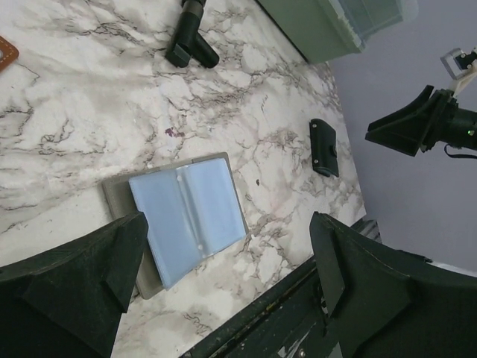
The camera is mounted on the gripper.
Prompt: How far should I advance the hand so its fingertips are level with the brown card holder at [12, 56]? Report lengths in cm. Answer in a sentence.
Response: The brown card holder lies ahead of the gripper tips, along the gripper axis, by 11.2 centimetres.

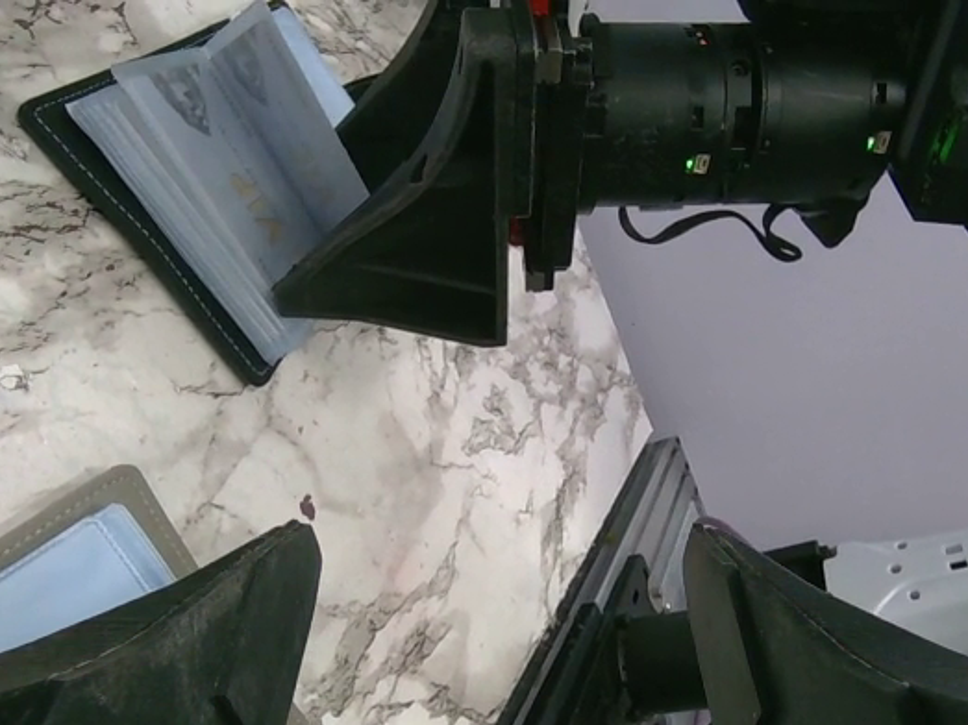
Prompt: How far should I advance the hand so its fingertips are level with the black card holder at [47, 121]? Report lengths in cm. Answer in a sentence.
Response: The black card holder lies ahead of the gripper tips, along the gripper axis, by 12.3 centimetres.

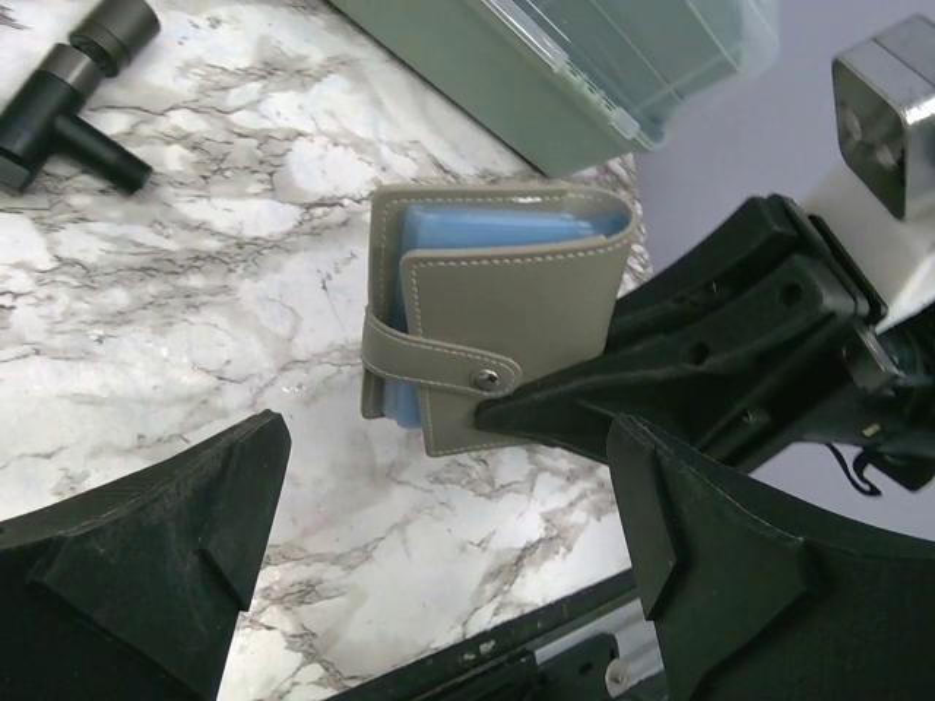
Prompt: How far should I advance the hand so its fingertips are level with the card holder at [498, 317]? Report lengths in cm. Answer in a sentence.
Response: The card holder lies ahead of the gripper tips, along the gripper axis, by 4.3 centimetres.

